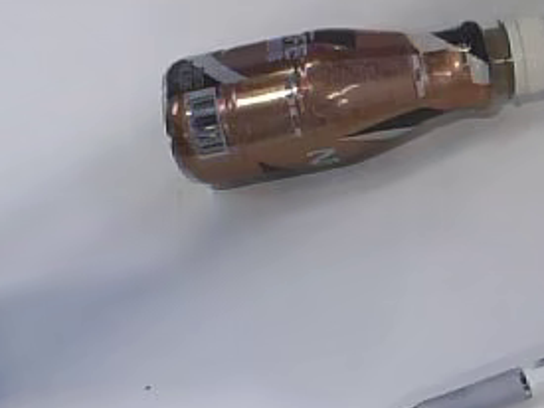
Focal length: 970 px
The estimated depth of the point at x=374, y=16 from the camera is 50 cm.
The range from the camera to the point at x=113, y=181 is 49 cm.
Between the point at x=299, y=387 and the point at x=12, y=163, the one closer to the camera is the point at x=299, y=387.
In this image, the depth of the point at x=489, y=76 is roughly 41 cm.
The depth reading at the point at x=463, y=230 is 40 cm.
